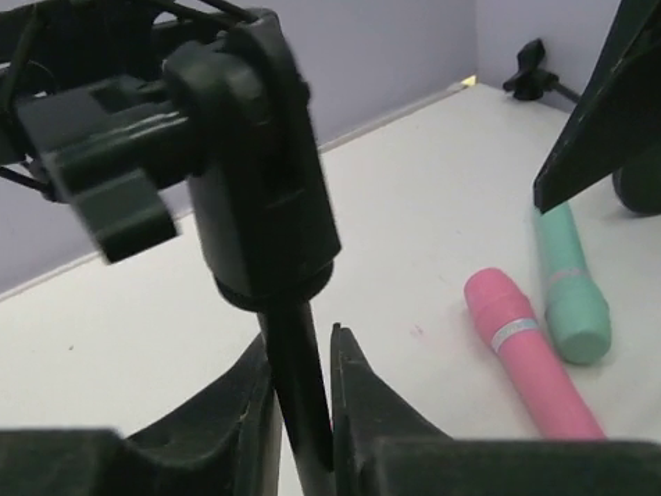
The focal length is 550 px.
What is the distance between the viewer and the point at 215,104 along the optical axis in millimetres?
71

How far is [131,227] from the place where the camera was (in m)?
0.067

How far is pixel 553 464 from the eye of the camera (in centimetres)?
3.2

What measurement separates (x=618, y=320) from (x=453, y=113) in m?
0.413

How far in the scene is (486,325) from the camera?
41.2cm

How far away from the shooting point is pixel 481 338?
17.17 inches

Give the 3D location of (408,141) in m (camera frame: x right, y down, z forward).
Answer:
(0.101, -0.138, 0.710)

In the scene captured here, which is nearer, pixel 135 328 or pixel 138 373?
pixel 138 373

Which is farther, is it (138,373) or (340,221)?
(340,221)

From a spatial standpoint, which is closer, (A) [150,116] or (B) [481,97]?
(A) [150,116]

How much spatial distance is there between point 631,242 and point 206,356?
40.0 centimetres

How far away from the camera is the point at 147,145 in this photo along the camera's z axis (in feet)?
0.233

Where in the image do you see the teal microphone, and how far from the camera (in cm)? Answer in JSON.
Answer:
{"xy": [572, 298], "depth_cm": 40.2}

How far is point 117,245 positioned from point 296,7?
635 mm

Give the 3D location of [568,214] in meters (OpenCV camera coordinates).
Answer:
(0.219, -0.030, 0.500)

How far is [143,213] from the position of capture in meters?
0.068

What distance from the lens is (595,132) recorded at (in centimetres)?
18.4

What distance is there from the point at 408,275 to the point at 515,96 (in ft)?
1.256
